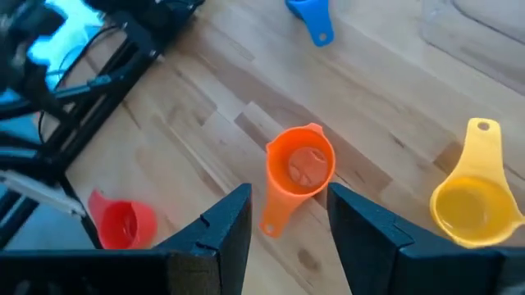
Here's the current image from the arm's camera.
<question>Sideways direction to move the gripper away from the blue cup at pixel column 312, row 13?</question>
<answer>left</answer>
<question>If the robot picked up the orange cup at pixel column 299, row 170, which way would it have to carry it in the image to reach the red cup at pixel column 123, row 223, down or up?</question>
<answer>down</answer>
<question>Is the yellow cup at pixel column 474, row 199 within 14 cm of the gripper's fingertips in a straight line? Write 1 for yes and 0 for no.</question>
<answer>0</answer>
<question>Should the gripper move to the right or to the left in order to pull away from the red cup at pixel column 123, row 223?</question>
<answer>right</answer>
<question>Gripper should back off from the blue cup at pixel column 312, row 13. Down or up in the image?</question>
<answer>down</answer>
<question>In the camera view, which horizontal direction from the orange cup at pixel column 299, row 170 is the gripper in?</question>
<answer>left</answer>
